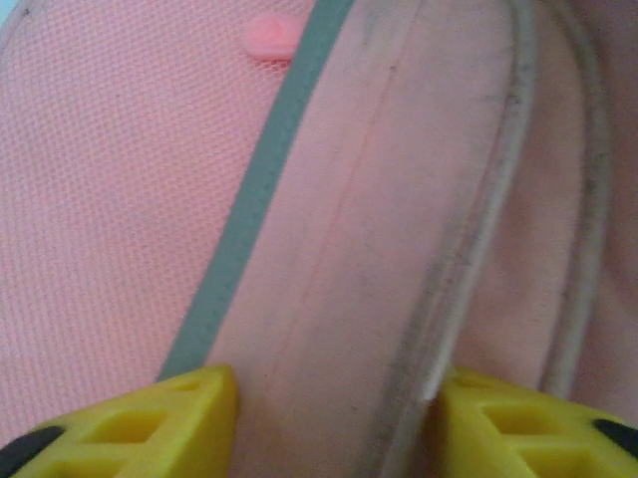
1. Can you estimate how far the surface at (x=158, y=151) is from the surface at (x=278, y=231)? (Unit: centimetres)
approx. 4.4 centimetres
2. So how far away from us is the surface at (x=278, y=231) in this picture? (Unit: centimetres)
approx. 9.7 centimetres
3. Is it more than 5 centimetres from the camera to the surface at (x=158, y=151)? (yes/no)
yes
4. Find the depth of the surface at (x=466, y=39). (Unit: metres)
approx. 0.094 metres
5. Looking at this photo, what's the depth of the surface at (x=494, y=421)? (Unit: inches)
approx. 2.7 inches
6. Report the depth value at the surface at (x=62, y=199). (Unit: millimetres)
approx. 109 millimetres
